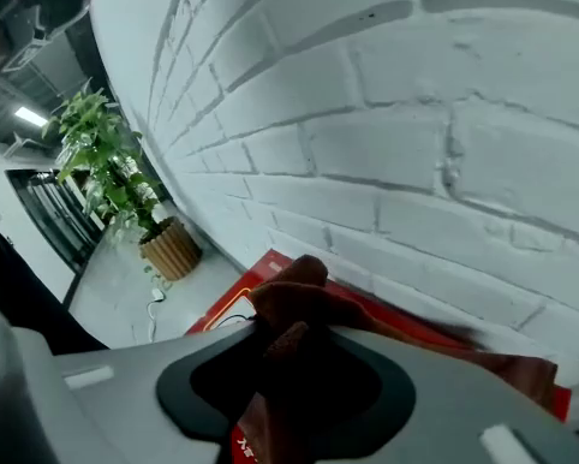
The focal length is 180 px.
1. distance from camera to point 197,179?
22.8 in
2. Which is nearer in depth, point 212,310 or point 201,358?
point 201,358
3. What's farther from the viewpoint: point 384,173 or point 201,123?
point 201,123
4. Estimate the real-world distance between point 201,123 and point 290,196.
9.5 in
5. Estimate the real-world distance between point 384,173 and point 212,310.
9.6 in
